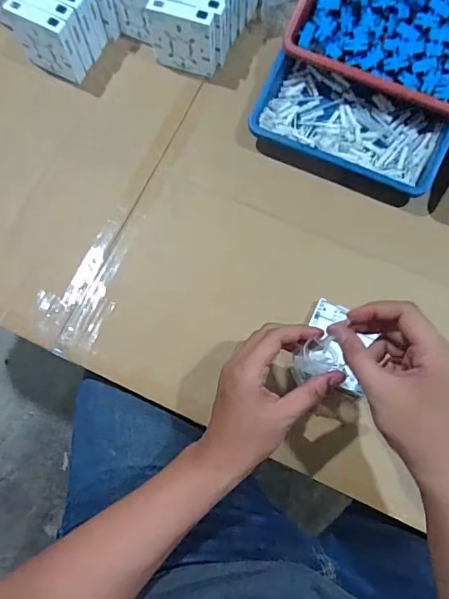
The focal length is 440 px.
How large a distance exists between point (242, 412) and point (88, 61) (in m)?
0.539

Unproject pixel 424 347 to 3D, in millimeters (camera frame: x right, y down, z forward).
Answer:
(150, 36, 332)

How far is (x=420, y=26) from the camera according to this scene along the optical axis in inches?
21.04

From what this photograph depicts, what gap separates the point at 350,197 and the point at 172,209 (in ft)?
0.779

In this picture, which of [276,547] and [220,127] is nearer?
[276,547]

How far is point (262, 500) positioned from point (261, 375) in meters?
0.184

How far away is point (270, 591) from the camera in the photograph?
1.089 feet

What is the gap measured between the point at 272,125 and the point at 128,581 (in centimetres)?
52.2

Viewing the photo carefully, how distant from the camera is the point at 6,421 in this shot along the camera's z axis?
3.918 ft

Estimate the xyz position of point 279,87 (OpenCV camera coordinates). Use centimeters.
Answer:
(7.2, -27.8, 58.2)

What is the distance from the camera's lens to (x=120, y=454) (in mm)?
463

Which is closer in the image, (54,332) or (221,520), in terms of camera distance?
(221,520)

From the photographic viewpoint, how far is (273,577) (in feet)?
1.132

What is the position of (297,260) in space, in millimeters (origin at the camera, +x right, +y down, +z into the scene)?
(102, -54, 617)

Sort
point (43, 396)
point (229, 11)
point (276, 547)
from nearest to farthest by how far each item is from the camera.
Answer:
point (276, 547) → point (229, 11) → point (43, 396)

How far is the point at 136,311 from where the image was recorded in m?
0.573

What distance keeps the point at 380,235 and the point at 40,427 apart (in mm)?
1038

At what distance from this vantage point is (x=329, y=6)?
550mm

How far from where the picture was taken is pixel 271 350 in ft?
1.278

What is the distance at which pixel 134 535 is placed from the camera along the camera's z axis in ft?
1.164

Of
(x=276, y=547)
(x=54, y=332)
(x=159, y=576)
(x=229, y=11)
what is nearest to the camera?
(x=159, y=576)

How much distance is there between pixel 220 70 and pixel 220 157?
0.137m
